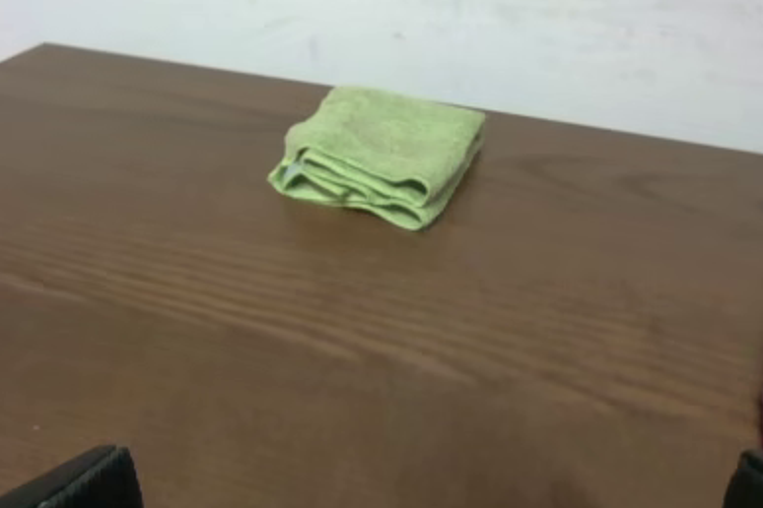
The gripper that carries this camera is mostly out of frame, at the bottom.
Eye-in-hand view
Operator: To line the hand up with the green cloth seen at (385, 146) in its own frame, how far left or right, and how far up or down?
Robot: 31 mm left / 62 mm down
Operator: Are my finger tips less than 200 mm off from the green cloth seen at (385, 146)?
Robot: nope
